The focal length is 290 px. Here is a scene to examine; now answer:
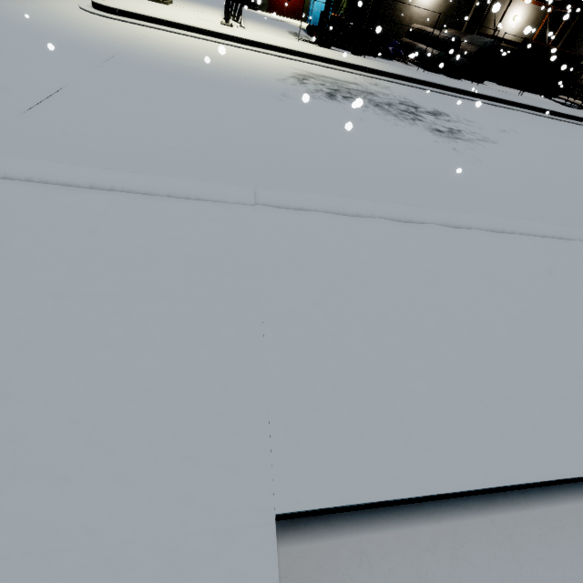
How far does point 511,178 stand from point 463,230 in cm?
412

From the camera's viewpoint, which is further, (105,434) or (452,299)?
(452,299)

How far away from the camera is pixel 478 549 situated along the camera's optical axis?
5.55ft

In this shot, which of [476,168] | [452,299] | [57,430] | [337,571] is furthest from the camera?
[476,168]

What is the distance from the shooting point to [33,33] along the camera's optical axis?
669cm

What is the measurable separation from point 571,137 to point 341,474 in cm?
1612

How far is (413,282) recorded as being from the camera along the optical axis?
8.35ft

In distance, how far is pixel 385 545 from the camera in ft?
5.32

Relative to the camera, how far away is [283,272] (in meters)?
2.32

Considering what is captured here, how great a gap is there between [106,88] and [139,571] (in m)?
6.70

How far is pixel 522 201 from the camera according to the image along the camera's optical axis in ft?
17.3

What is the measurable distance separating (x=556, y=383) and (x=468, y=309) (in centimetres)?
74

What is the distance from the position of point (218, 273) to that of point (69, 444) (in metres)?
1.27

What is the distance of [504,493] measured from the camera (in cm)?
193

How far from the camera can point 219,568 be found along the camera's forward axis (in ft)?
3.59

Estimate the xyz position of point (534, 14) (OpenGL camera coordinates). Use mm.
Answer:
(16877, 19284, -20266)

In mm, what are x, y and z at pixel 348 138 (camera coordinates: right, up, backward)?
(1141, 3057, -5840)

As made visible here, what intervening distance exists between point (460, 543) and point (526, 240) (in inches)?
134

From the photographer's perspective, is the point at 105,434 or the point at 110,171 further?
the point at 110,171

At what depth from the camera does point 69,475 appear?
120 cm

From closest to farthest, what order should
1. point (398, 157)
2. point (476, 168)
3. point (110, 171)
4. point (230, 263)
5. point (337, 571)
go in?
1. point (337, 571)
2. point (230, 263)
3. point (110, 171)
4. point (398, 157)
5. point (476, 168)

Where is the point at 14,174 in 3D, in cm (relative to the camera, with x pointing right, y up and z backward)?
(-234, 99, -246)

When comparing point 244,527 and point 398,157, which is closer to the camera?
point 244,527
